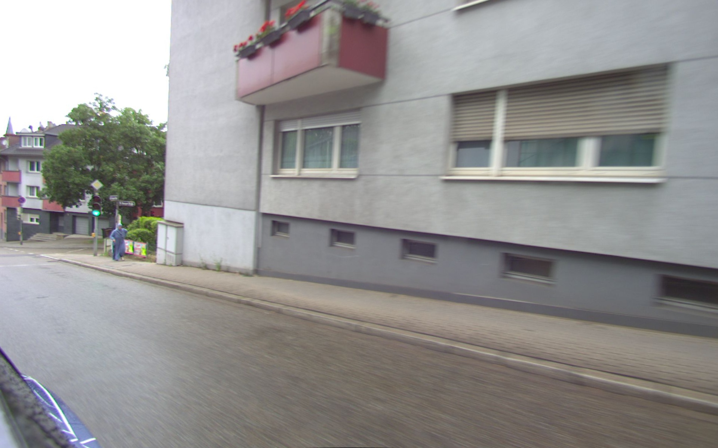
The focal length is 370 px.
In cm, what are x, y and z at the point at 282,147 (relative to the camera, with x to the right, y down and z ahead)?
(-185, -191, 973)

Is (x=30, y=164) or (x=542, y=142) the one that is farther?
(x=30, y=164)

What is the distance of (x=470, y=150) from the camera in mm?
6465

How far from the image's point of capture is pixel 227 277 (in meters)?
9.97

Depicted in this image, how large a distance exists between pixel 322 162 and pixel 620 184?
5.86 m

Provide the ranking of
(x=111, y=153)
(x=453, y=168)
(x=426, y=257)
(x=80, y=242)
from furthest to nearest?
(x=80, y=242) → (x=111, y=153) → (x=426, y=257) → (x=453, y=168)

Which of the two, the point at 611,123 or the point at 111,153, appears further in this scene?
the point at 111,153

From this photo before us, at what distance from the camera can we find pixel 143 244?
15.9 metres

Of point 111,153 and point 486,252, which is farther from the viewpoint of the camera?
point 111,153

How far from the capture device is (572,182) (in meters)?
5.18

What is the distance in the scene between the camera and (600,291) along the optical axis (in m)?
5.02

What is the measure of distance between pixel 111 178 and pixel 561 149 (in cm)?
3376

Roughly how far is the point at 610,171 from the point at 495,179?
1.49m

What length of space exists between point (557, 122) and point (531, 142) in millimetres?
474

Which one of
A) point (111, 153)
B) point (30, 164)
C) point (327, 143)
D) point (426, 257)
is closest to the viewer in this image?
point (426, 257)

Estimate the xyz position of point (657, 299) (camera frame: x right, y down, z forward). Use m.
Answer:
(3.77, 0.92, 4.62)

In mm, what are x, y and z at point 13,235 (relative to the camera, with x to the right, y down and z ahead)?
(-37609, 1394, 41274)

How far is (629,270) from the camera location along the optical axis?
481cm

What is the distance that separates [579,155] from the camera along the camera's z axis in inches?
214

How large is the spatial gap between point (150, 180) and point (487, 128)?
102 feet

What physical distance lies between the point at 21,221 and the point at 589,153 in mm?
53741

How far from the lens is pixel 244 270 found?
10384 millimetres

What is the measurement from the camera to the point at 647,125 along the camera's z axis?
4.77 meters
